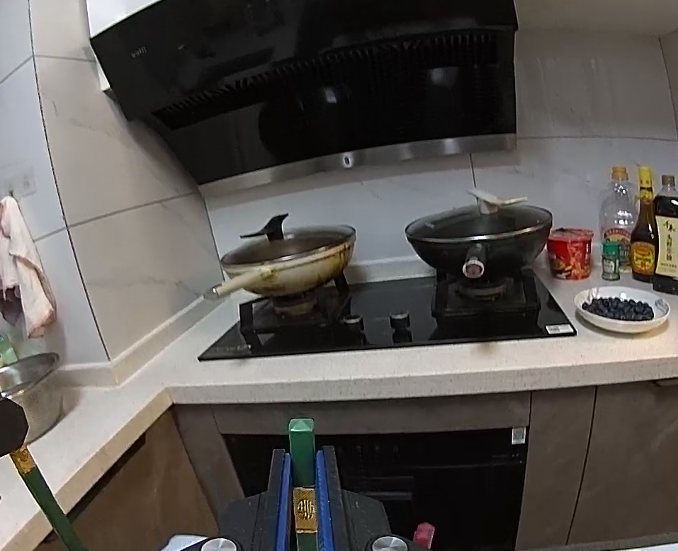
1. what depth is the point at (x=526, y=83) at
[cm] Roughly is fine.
103
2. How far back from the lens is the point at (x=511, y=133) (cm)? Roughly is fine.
102
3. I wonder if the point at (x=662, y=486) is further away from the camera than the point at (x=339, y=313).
No
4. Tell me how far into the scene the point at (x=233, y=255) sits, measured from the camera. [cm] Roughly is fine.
102
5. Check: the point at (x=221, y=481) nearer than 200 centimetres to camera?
Yes
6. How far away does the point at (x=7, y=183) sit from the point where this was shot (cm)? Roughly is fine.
77
